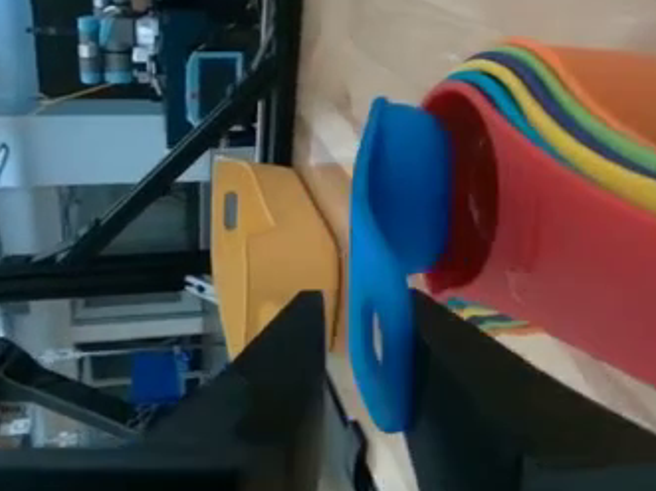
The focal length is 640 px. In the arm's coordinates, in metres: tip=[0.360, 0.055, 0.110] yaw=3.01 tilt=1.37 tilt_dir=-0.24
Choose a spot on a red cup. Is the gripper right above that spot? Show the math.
Red cup: pixel (587, 272)
Spot straight below the gripper: (647, 289)
Error right in the image ~ -0.013 m
Error up in the image ~ -0.001 m
Image right, in the arm's axes = (cos(yaw), sin(yaw)) = (cos(3.01), sin(3.01)) = (-0.991, 0.131)
Image up, in the arm's axes = (-sin(yaw), cos(yaw)) = (-0.131, -0.991)
Move = error right * image right + error up * image up = -0.013 * (-0.991, 0.131) + (-0.001) * (-0.131, -0.991) = (0.013, -0.001) m
Goal = tip + move = (0.360, 0.055) + (0.013, -0.001) = (0.373, 0.054) m
Length of the move = sqrt(0.013**2 + (-0.001)**2) = 0.013 m
Lined up (within 0.02 m)? 0.013 < 0.02, so yes
